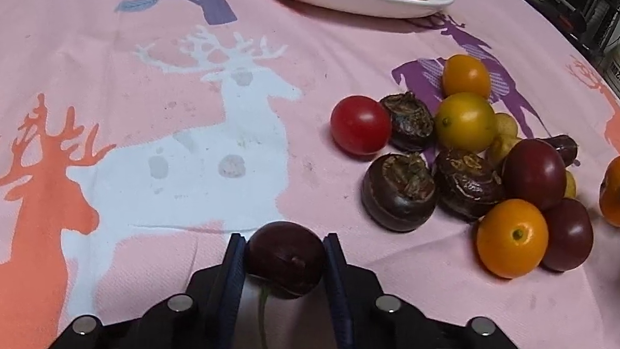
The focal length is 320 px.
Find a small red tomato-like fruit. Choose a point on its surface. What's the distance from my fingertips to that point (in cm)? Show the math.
Where the fingertips would meet: at (282, 248), depth ~ 13.1 cm
Small red tomato-like fruit: at (360, 122), depth ~ 14.8 cm
Forward = object depth - fingertip depth = 14.8 - 13.1 = 1.7 cm
Right of the fingertips ~ 3.7 cm
Down from the fingertips ~ -5.5 cm
Total distance = sqrt(forward**2 + right**2 + down**2) = sqrt(1.7**2 + 3.7**2 + (-5.5)**2) = 6.8 cm
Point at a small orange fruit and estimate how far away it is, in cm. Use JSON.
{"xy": [512, 237], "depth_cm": 10.7}
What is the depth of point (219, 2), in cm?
24.7
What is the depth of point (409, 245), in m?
0.135
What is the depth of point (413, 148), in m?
0.164
